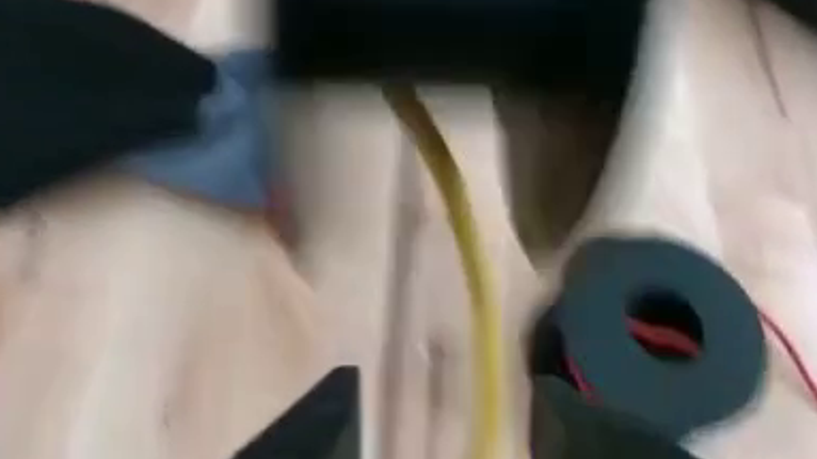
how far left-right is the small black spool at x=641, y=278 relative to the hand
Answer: 2.7 in right.
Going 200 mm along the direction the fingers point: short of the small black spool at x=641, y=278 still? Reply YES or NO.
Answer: NO.
